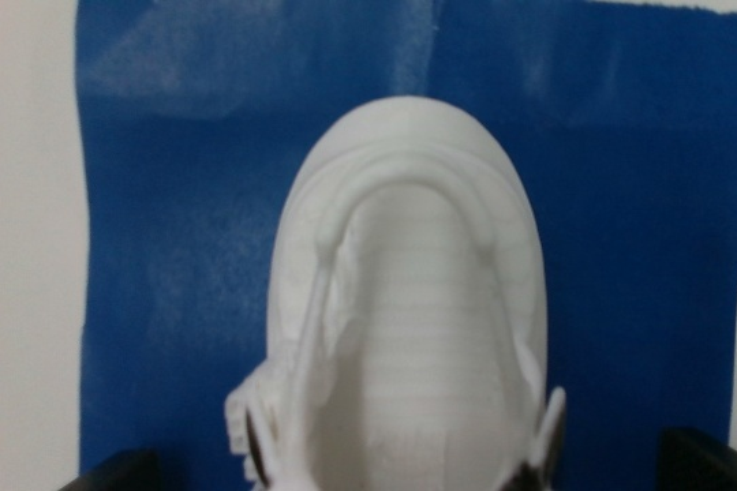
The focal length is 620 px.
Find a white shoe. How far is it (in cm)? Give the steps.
Location: (388, 403)
Edge pixels: (269, 293), (543, 293)
Span in pixels = 543 − 269 = 274 px
Actual span ≈ 5.0 cm
Distance from the camera = focal length × actual span / span in pixels = 620 × 5.0 / 274 = 11.3 cm
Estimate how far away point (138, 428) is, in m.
0.117
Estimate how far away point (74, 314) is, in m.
0.114
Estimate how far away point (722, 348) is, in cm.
11.4
